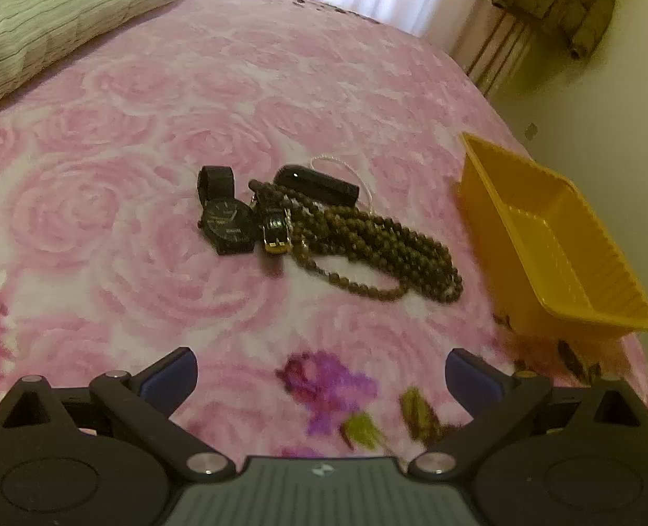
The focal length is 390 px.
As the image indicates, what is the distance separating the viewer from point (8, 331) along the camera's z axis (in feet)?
0.535

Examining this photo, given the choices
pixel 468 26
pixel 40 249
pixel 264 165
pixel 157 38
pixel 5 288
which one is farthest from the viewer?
pixel 468 26

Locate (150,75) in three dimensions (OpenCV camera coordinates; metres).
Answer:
(-0.219, -0.235, 0.414)

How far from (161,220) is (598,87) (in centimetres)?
193.7

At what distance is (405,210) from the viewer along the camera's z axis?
1.272 feet

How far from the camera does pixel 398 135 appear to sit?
20.71 inches

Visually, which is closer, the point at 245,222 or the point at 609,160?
the point at 245,222

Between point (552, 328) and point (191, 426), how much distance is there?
288 mm

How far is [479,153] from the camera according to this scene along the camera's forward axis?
1.373 feet

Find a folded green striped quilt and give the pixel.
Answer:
(18, 30)

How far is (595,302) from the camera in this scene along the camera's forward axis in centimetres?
37.7

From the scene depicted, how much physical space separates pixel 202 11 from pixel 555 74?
1.837 m

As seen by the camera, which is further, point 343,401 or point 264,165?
point 264,165

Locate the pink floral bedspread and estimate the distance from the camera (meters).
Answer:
(123, 135), 0.315 meters

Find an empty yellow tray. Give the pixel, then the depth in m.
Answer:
(551,240), 0.456 m

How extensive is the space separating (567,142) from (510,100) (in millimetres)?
510

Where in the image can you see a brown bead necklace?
[373,249]

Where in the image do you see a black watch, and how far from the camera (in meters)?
[225,224], 0.272 meters

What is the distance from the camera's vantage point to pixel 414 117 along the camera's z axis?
1.997 ft

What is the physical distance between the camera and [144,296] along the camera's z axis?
21.9 centimetres

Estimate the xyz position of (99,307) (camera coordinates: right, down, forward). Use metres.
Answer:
(-0.132, 0.026, 0.201)

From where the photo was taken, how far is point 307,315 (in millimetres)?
255

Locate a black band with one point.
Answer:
[319, 184]
